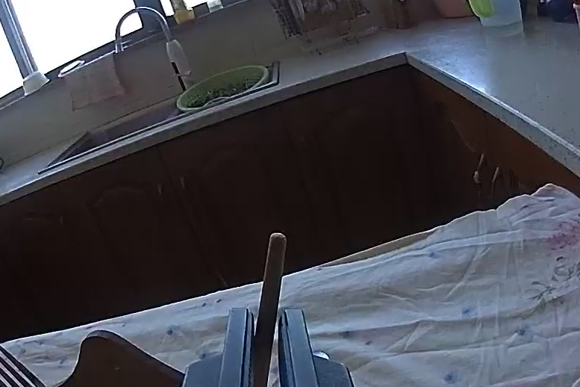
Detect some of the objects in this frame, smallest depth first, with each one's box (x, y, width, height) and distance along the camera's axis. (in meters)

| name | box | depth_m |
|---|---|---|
| green plastic basket | [176, 65, 93, 48] | 1.406 |
| silver faucet | [114, 6, 76, 86] | 1.520 |

